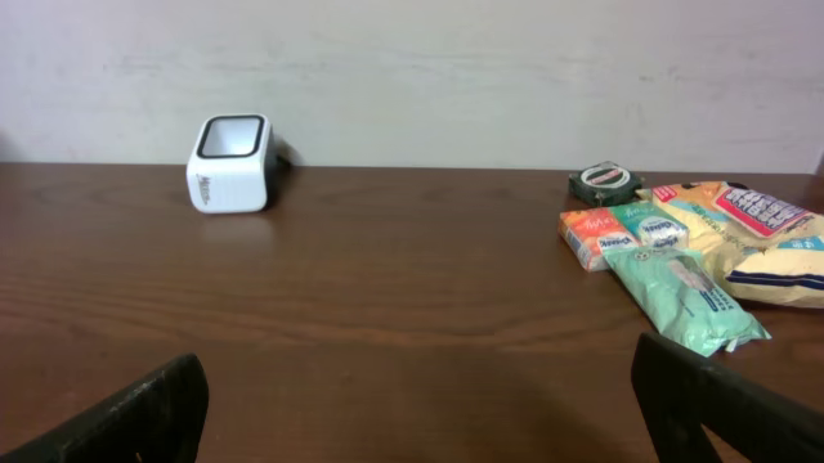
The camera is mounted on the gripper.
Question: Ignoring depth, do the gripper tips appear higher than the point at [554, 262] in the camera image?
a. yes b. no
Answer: b

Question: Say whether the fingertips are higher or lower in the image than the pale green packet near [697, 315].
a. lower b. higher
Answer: a

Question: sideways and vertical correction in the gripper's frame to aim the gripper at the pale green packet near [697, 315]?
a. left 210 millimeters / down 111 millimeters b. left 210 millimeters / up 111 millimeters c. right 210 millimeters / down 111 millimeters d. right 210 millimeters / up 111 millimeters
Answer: c

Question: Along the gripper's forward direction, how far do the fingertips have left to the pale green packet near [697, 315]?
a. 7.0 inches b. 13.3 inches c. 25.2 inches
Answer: a

